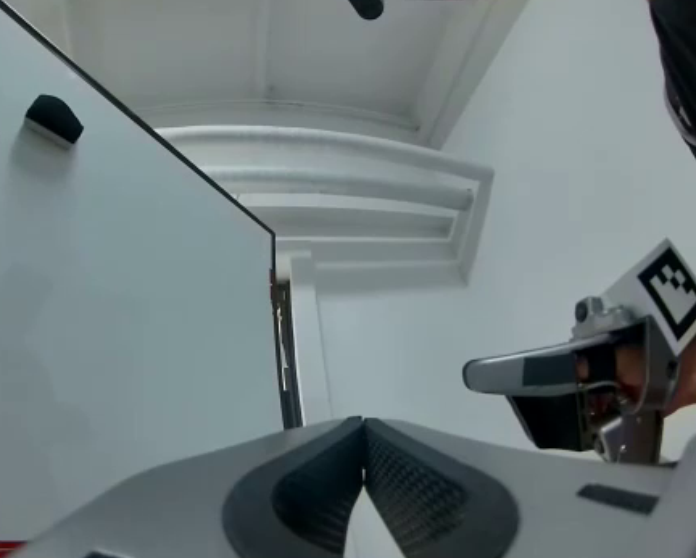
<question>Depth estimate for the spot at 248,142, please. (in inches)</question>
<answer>33.3 inches</answer>
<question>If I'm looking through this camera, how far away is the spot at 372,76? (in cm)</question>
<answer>170.2 centimeters</answer>
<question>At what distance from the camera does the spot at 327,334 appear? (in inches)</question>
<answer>43.3 inches</answer>
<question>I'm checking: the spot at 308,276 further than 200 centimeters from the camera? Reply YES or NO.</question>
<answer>NO</answer>
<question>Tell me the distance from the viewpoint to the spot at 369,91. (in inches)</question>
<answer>71.3 inches</answer>
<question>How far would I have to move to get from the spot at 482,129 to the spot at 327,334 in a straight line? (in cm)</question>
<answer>144.7 centimeters</answer>
